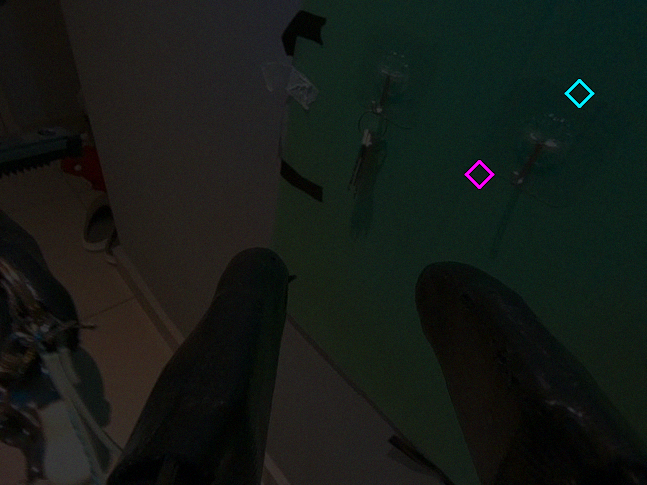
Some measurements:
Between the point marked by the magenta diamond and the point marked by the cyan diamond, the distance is 6 centimetres.
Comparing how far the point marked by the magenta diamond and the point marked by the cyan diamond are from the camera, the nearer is the point marked by the cyan diamond.
